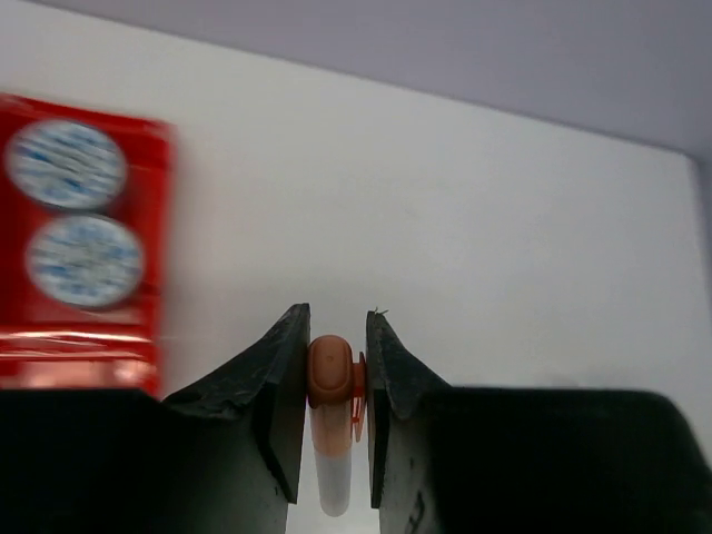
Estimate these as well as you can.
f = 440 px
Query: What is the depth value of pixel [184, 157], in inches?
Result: 15.2 in
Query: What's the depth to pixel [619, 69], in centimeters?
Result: 46.9 cm
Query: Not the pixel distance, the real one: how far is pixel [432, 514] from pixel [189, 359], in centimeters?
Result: 35.2 cm
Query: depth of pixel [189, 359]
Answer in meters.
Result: 0.363 m
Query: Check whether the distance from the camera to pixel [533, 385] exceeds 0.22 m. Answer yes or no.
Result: Yes
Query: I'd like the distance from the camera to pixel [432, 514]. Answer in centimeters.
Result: 4.7 cm
